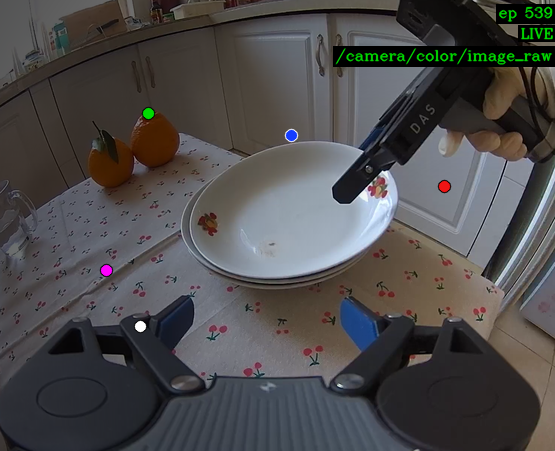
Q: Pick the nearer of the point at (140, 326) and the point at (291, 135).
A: the point at (140, 326)
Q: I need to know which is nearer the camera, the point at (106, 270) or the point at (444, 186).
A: the point at (106, 270)
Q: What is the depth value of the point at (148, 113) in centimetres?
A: 38.0 cm
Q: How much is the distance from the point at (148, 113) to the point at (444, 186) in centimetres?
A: 78.1 cm
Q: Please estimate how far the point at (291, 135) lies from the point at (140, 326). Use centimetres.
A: 107.6 cm
